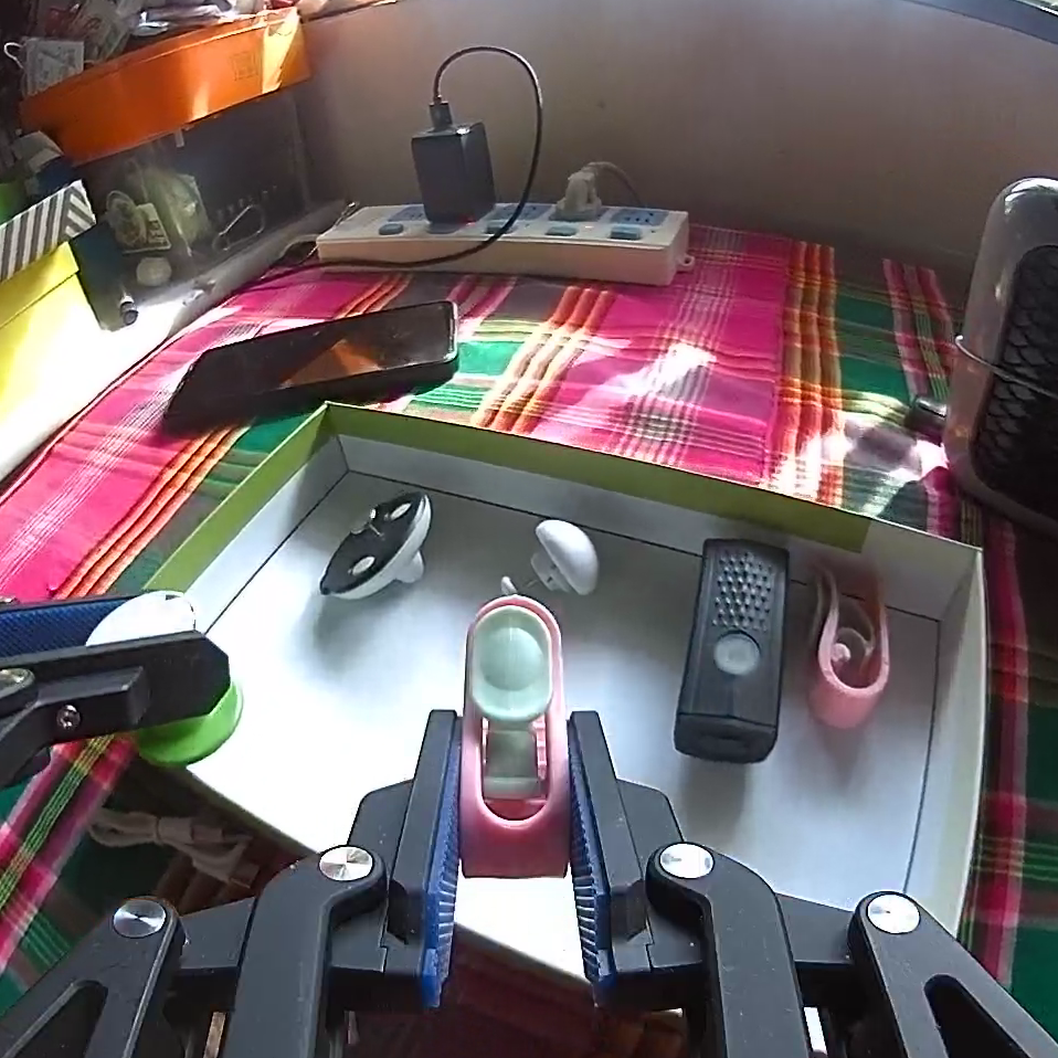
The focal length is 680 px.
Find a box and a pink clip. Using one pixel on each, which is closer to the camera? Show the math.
Box: pixel (10, 346), depth ~ 38.1 cm
Pink clip: pixel (512, 709), depth ~ 11.0 cm
Compare the depths: 11.0 < 38.1
Closer: pink clip
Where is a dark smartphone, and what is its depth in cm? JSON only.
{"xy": [378, 356], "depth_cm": 32.8}
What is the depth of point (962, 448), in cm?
21.3
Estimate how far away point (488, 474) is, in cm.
24.4
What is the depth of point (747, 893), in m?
0.07
